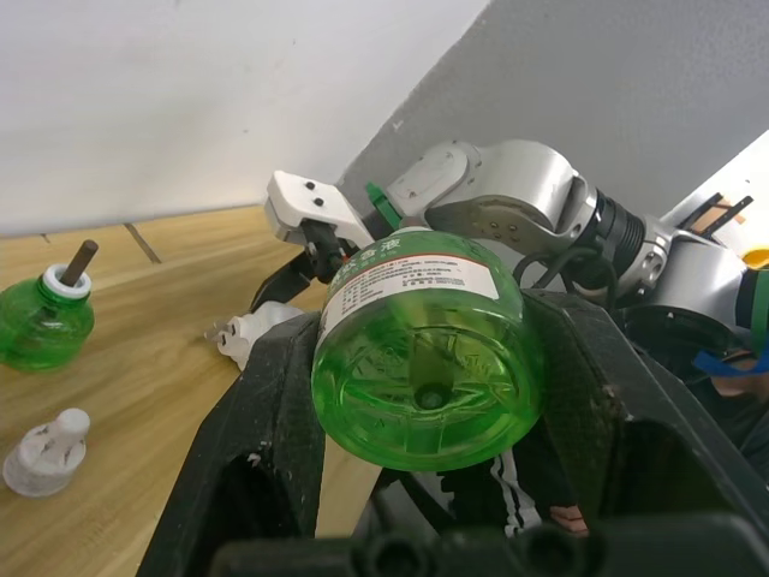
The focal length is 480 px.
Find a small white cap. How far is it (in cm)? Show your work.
Position in the image: (47, 435)
Edge pixels: (26, 433), (74, 472)
Size in pixels = sqrt((74 - 26)^2 + (472 - 433)^2) = 62 px
True size ≈ 2.5 cm
Distance from the camera = focal length * true size / size in pixels = 480 * 2.5 / 62 = 19.4 cm
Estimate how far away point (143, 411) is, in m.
0.256
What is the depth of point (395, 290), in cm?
8.2
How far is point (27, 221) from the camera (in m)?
0.312
